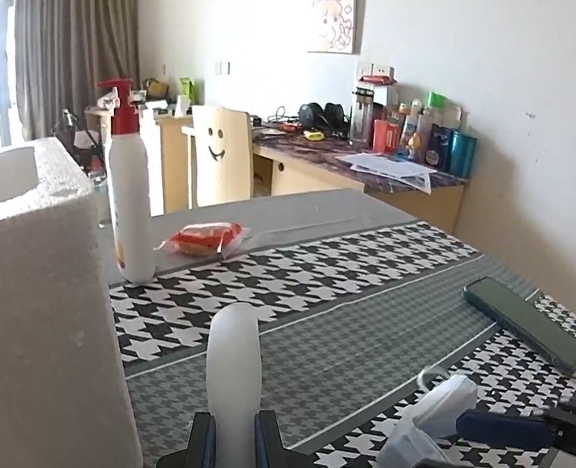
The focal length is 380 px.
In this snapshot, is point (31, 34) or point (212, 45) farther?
point (31, 34)

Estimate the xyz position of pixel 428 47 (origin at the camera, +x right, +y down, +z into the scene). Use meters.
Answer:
(0.519, -0.701, 1.176)

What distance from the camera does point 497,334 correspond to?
343 millimetres

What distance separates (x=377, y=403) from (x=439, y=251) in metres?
0.332

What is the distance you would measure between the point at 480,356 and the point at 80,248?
0.332 metres

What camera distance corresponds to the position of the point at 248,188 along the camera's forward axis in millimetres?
1166

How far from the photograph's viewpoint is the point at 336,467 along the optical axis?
18.8cm

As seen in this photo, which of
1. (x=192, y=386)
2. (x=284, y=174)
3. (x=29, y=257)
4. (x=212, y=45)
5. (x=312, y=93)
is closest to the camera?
(x=29, y=257)

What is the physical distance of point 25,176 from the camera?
203 mm

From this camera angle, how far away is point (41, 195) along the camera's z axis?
102 mm

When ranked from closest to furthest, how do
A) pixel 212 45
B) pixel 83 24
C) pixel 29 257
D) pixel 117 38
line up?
pixel 29 257 → pixel 212 45 → pixel 83 24 → pixel 117 38

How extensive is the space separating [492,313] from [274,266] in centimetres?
24.8

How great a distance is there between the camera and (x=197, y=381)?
23.9 cm

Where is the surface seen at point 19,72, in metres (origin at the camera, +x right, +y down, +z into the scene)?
(-2.299, -1.676, 2.574)

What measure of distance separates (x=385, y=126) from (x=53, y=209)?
1.263 meters

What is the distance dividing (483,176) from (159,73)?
2771 mm

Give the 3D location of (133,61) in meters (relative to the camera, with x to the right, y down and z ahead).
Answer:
(-1.412, -1.809, 3.240)

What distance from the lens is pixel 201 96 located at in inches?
97.51

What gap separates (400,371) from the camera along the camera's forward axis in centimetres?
27.4

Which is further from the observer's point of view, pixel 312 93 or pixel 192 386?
pixel 312 93

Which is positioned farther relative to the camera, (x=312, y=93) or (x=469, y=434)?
(x=312, y=93)

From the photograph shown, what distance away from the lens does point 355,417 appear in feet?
0.741

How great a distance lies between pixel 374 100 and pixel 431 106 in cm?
21.4
